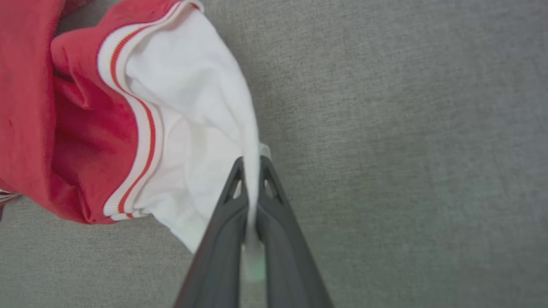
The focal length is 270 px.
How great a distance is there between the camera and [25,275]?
180mm

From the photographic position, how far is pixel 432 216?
13.3 centimetres

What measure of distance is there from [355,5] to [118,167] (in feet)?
0.529

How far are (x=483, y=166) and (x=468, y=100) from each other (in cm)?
3.2

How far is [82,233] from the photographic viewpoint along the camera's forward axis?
0.169 meters

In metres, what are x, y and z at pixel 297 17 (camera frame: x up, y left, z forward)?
(0.079, -0.013, 0.151)

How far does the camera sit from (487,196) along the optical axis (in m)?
0.129

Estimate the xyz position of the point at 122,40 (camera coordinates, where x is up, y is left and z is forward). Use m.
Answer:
(0.051, 0.068, 0.110)

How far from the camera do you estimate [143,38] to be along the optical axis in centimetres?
11.2

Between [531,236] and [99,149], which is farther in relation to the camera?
[99,149]

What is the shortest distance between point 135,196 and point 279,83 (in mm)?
101

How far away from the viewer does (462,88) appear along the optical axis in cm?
13.4

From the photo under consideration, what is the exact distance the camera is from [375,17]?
0.144 m

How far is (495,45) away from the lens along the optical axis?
5.26 inches

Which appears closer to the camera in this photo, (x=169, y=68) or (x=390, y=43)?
(x=169, y=68)

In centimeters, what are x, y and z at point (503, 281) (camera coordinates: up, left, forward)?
(-5.8, -10.4, 12.6)

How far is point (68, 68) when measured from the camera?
0.126 m

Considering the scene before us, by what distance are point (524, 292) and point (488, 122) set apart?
3.08 inches

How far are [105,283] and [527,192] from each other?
241mm

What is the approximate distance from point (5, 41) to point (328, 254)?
221 mm

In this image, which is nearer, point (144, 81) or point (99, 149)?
point (144, 81)
